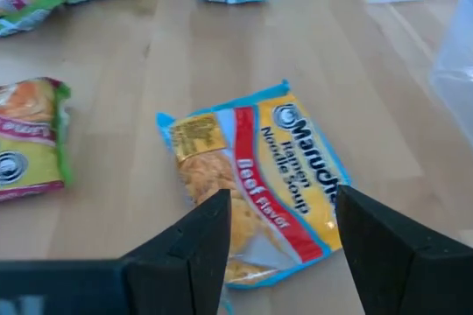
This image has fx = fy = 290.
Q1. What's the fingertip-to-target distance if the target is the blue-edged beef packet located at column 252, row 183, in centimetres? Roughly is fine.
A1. 7

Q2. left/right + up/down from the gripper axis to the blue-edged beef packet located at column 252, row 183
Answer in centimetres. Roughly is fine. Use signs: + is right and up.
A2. [-1, -2]

